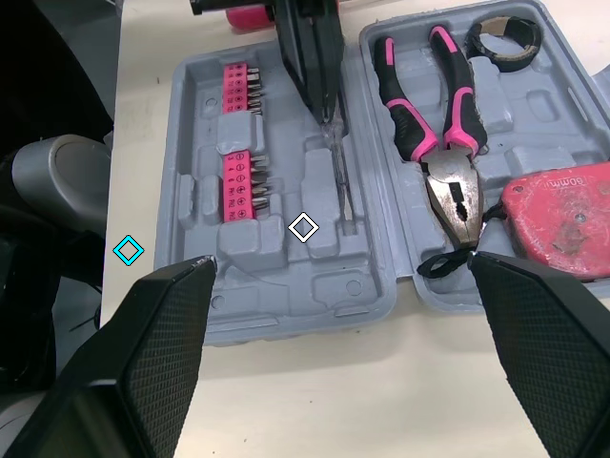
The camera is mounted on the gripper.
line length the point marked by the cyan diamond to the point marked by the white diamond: 0.104m
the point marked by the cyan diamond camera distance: 0.216m
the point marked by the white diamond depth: 0.195m
